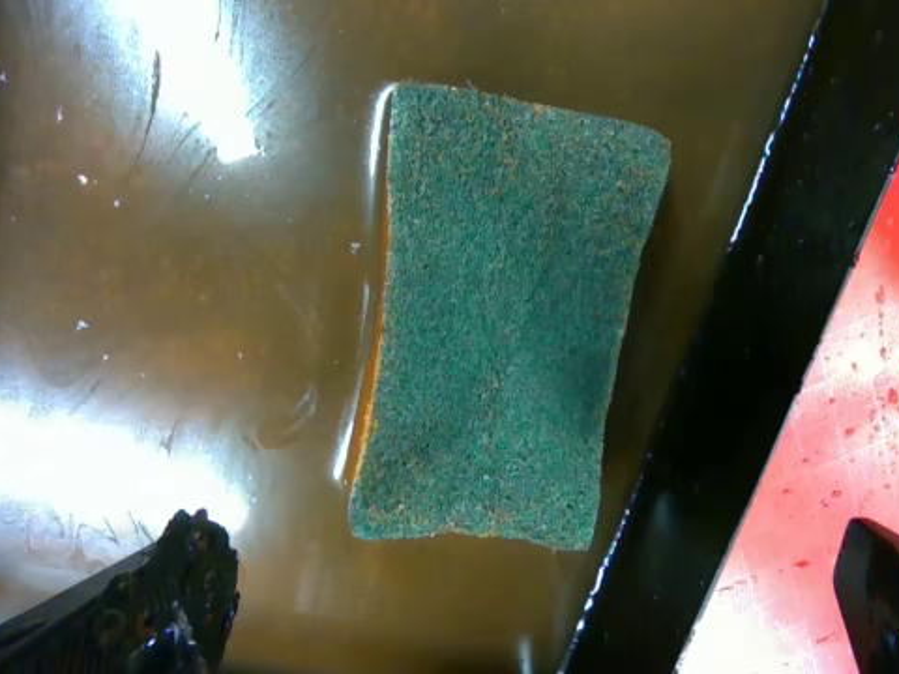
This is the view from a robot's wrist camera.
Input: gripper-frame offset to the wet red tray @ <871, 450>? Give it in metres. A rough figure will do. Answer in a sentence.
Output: The hand-frame displacement from the fingertips to the wet red tray @ <871, 450> is 0.10 m to the right, 0.03 m down and 0.07 m forward.
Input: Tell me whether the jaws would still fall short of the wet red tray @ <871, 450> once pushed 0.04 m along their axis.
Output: Yes
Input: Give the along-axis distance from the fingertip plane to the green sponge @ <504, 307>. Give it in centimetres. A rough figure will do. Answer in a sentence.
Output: Only counting the approach direction, the green sponge @ <504, 307> is forward of the fingertip plane by 6 cm.
